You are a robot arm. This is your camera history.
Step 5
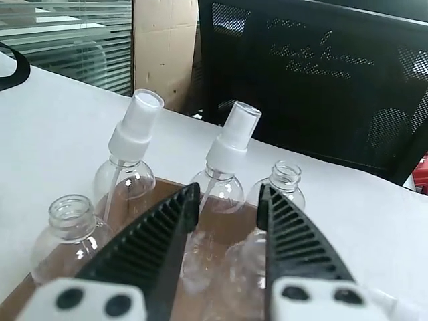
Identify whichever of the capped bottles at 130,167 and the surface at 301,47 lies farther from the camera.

The surface at 301,47 is the farther one.

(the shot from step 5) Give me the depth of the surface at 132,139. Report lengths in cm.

Somewhere near 18.2 centimetres.

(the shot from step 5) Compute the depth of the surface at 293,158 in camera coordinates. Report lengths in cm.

The depth is 46.6 centimetres.

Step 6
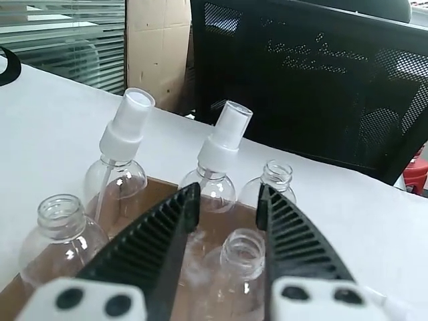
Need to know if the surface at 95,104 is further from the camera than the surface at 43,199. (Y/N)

Y

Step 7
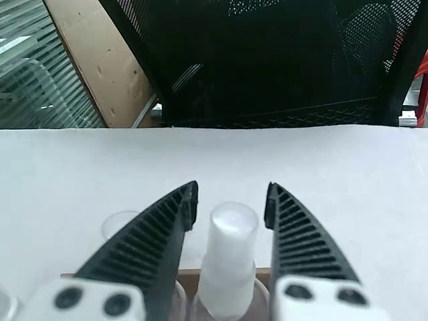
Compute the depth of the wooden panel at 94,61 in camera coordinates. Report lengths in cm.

It's 106.3 centimetres away.

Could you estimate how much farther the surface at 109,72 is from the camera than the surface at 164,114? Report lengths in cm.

The surface at 109,72 is farther by 50.7 centimetres.

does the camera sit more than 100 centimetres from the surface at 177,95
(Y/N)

N

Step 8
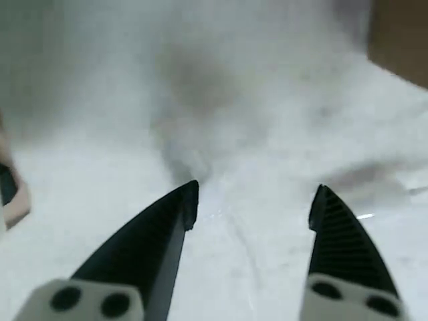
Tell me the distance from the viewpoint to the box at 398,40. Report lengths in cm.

Depth: 10.4 centimetres.

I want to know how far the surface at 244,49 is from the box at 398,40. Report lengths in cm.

5.5 centimetres

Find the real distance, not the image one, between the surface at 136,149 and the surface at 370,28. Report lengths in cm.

My estimate is 11.2 centimetres.

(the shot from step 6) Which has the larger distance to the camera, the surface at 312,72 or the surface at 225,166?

That would be the surface at 312,72.

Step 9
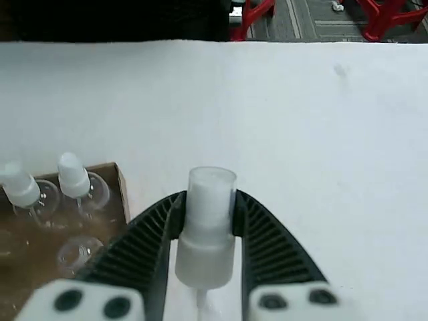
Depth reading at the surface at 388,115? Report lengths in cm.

Estimated at 44.3 centimetres.

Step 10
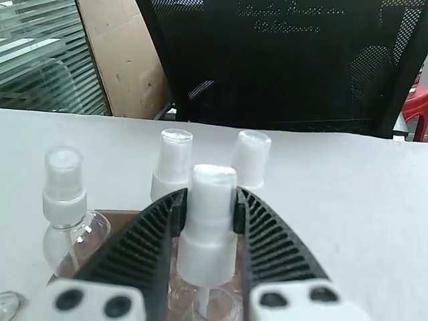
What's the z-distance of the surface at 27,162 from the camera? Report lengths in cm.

The depth is 41.2 centimetres.

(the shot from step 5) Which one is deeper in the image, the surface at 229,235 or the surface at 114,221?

It would be the surface at 229,235.

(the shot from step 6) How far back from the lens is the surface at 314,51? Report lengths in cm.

Its depth is about 47.5 centimetres.

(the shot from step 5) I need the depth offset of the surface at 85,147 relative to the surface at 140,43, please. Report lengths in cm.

Looks like -71.9 centimetres.

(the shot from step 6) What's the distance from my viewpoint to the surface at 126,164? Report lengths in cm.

Approximately 20.0 centimetres.

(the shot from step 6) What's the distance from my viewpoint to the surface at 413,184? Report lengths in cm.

Estimated at 132.4 centimetres.

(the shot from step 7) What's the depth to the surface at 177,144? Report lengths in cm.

About 39.6 centimetres from the camera.

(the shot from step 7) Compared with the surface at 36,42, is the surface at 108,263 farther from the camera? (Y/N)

N

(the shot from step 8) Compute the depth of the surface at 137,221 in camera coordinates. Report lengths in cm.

Close to 10.8 centimetres.

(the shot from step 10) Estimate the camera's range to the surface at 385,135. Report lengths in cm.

The depth is 58.2 centimetres.

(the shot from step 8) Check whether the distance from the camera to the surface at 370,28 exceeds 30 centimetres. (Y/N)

N

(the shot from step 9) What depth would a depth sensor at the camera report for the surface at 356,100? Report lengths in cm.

44.7 centimetres, roughly.

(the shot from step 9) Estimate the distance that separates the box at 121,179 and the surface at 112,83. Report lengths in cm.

My estimate is 15.0 centimetres.

